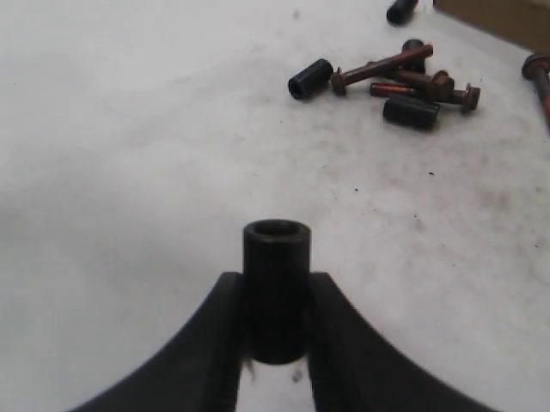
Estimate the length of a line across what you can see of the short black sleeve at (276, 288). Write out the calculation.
Real size ≈ 3.7 cm
Edge pixels: (276, 219), (276, 364)
Size in the image = 364 - 219 = 145 px
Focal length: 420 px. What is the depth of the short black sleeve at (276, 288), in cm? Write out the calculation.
Distance from the camera = focal length × real size / size in the image = 420 × 3.7 / 145 = 10.7 cm
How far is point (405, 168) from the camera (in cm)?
25.4
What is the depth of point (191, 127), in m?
0.29
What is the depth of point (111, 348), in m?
0.20
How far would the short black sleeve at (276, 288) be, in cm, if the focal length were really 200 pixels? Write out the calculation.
Distance from the camera = focal length × real size / size in the image = 200 × 3.7 / 145 = 5.1 cm
